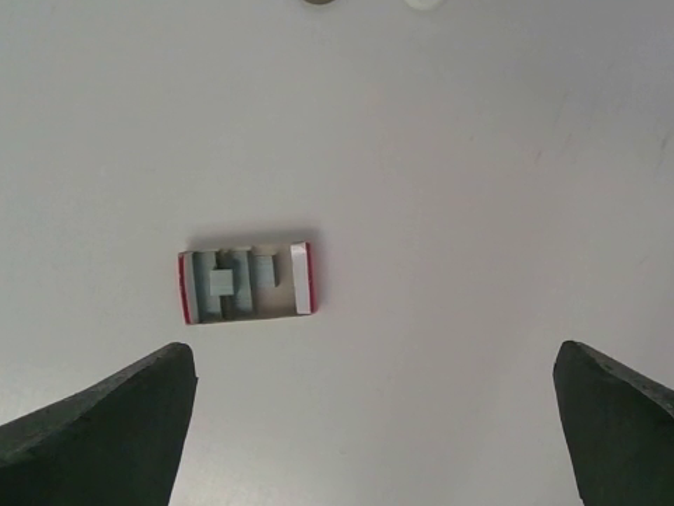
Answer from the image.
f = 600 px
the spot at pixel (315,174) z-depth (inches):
12
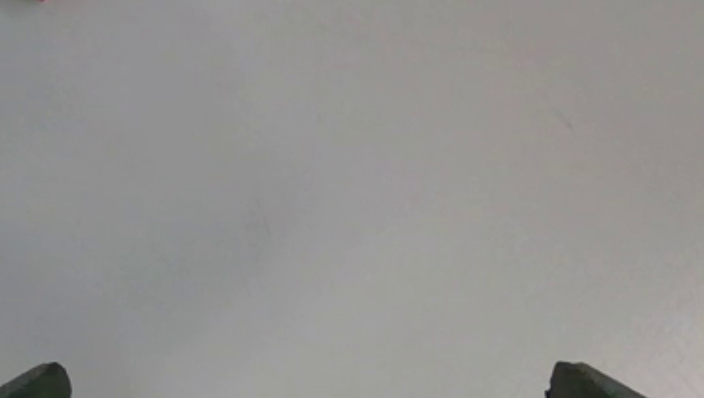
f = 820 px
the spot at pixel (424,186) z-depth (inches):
10
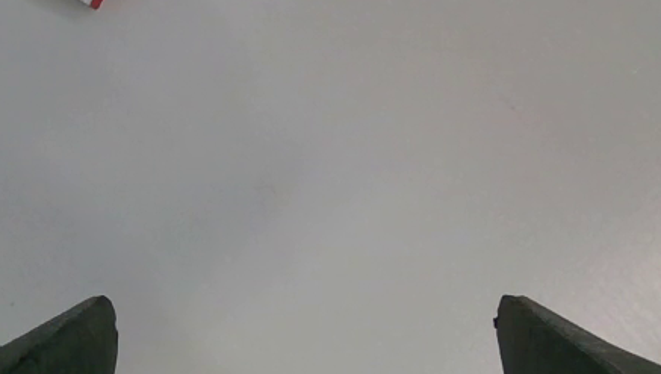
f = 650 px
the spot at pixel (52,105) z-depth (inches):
10
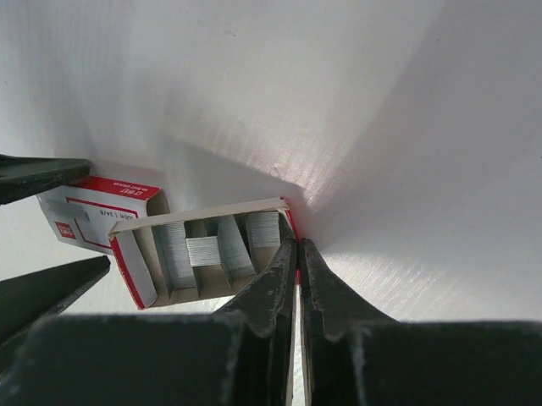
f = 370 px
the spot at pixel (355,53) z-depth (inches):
4
